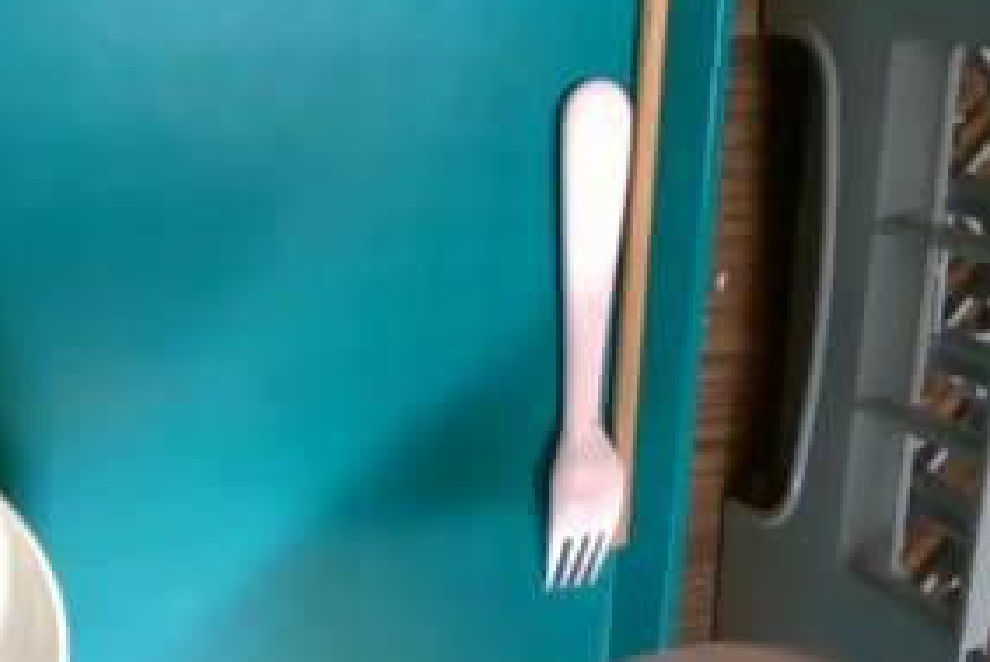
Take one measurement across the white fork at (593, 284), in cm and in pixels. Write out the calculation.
Real size ≈ 15.9 cm
Opposite edges: (583, 587), (600, 80)
Size in pixels = √((600 - 583)² + (587 - 80)²) = 507 px
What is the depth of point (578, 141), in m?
0.32
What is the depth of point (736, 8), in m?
0.34
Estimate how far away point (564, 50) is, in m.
0.32
